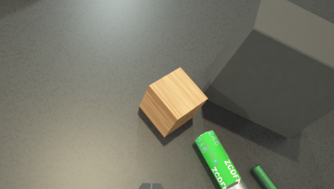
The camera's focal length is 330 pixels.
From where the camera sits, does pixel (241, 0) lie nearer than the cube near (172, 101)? No.
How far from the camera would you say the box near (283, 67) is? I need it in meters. 0.195 m.
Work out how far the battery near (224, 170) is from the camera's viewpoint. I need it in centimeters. 20.5 cm.
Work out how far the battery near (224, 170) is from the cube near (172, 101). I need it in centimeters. 5.4 cm.
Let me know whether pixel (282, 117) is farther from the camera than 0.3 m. No.
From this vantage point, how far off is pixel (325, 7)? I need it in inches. 13.9 in.
